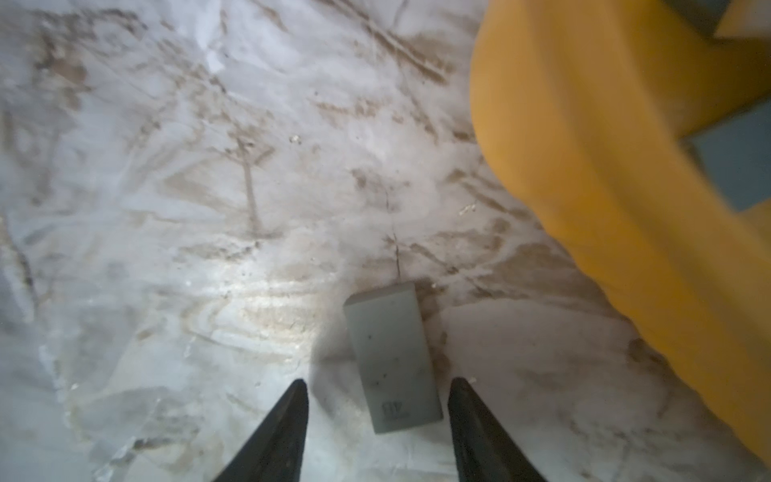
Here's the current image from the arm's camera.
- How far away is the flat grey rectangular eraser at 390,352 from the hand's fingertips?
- 0.7 in from the fingertips.
